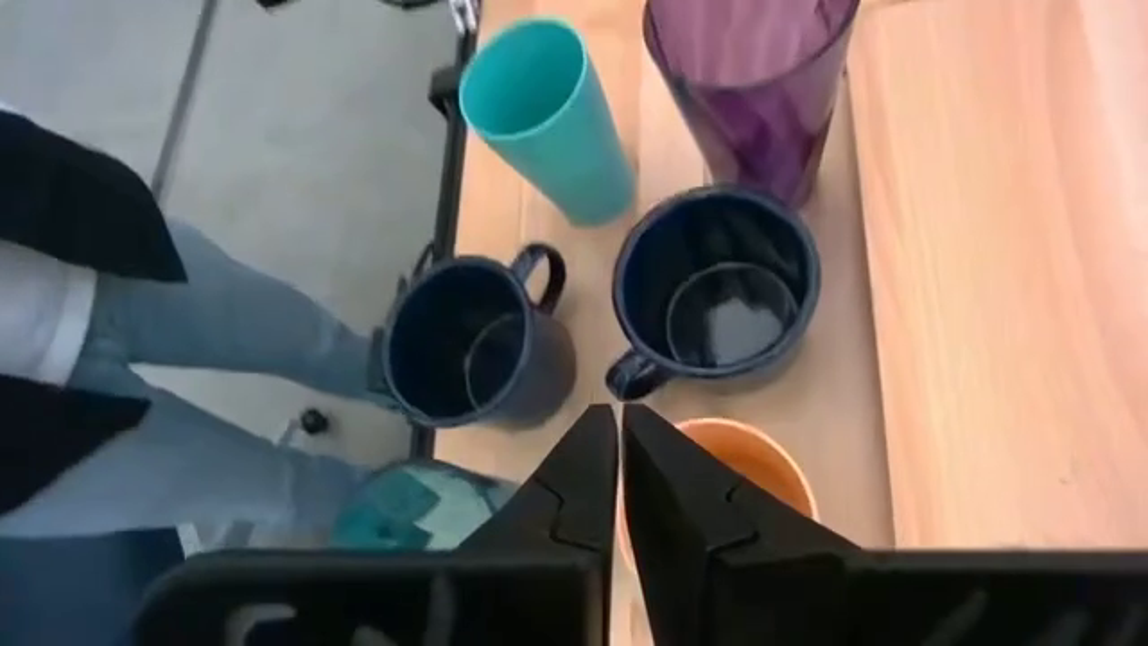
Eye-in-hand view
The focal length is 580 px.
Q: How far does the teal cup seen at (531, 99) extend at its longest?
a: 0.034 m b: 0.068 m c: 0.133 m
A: c
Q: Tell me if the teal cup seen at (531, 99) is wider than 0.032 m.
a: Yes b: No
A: a
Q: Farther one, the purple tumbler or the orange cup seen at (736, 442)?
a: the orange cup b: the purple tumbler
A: b
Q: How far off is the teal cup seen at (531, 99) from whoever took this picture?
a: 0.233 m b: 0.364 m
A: b
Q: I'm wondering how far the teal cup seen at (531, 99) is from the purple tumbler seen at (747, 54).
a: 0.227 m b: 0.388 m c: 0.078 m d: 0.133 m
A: d
